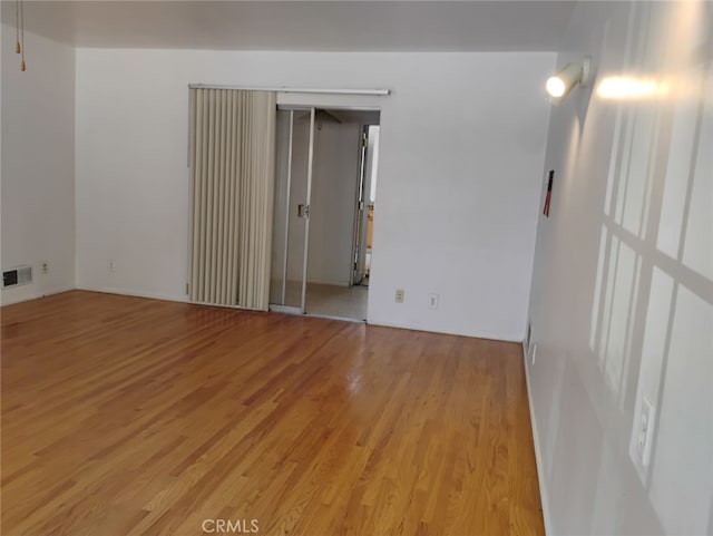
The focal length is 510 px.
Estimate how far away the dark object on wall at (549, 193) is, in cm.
363.7
